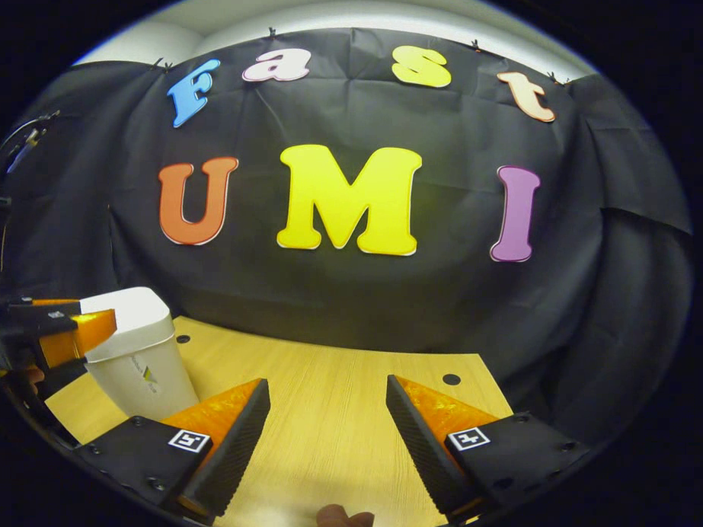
further back: point x=280, y=241 or point x=142, y=377:
Point x=280, y=241
distance from camera to point x=327, y=164:
570 mm
dist point x=142, y=377 to point x=246, y=260:
459 mm
distance from camera to point x=246, y=260:
641 mm
viewer distance to point x=246, y=292:
663 mm
